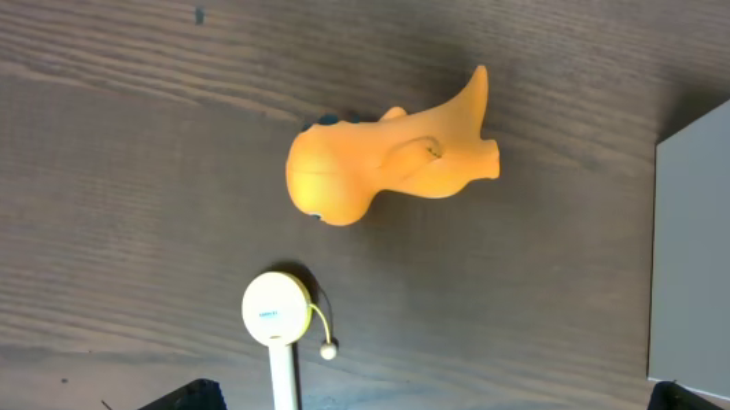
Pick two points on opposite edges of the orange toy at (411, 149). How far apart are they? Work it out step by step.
True size: about 13.1 cm
Endpoints: (289, 192), (481, 125)
Apparent size = sqrt((481 - 289)^2 + (192 - 125)^2) = 203 px
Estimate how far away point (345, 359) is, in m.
0.315
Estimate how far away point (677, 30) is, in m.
0.378
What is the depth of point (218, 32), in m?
0.343
